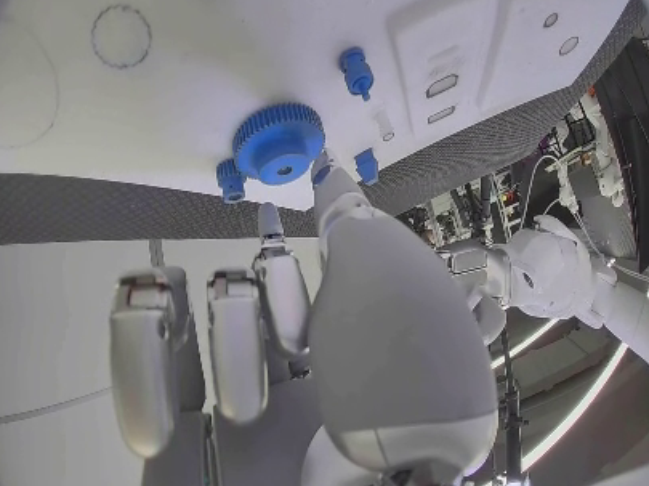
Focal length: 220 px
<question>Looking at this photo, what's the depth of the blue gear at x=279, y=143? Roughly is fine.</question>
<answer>Estimated at 0.12 meters.</answer>
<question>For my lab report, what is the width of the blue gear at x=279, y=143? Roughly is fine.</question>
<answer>I'd say 0.06 meters.</answer>
